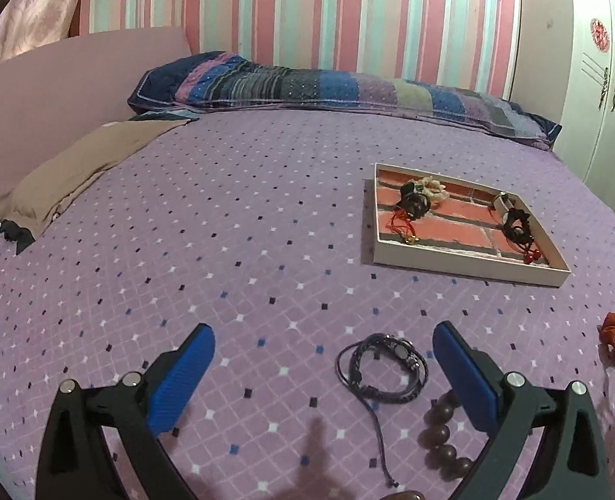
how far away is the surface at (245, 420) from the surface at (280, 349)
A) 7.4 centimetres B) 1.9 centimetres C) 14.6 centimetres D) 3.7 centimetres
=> A
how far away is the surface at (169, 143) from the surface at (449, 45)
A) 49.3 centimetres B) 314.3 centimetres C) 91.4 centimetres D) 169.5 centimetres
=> D
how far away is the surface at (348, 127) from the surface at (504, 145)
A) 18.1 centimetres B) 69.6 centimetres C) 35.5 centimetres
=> B
